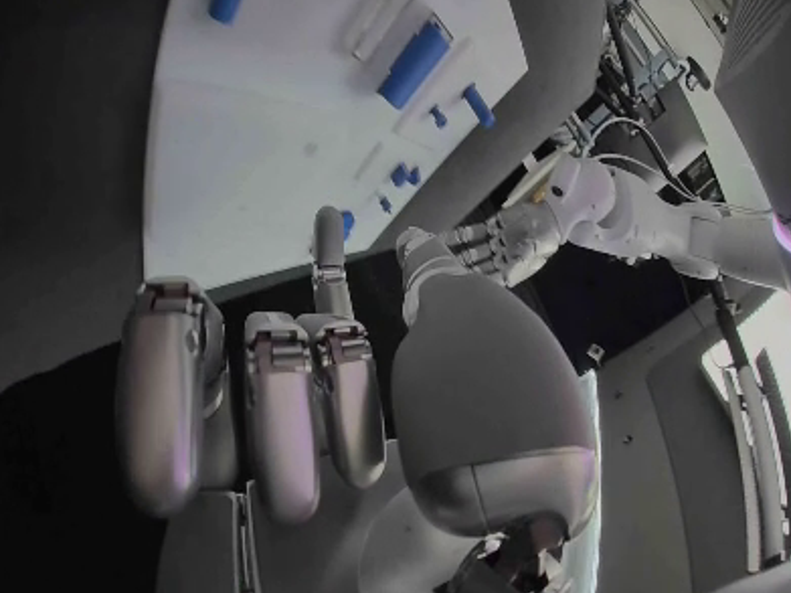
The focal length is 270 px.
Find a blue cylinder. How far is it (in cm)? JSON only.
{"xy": [427, 45], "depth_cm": 16.7}
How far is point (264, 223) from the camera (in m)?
0.272
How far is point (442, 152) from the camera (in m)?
0.382
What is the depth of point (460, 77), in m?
0.248
